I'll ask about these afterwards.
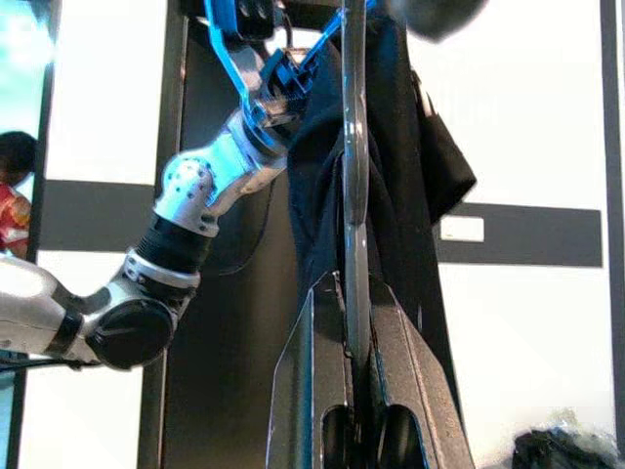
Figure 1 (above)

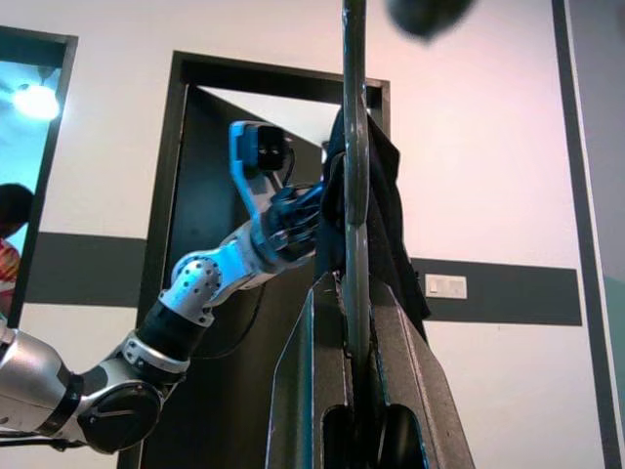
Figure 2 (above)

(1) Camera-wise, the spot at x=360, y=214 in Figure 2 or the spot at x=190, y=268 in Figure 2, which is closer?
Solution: spot at x=360, y=214 in Figure 2
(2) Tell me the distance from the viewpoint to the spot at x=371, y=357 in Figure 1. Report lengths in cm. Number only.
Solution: 7.2
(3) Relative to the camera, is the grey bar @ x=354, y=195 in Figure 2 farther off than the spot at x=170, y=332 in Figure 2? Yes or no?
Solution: No.
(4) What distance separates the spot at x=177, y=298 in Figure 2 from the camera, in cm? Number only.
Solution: 38.4
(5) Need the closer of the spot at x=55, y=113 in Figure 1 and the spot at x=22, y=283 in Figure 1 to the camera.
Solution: spot at x=22, y=283 in Figure 1
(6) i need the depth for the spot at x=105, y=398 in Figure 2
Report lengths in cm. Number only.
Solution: 35.0
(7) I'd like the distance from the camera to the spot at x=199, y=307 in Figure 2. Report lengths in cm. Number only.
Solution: 39.1
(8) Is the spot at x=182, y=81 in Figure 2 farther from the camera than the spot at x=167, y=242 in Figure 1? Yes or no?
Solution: Yes.
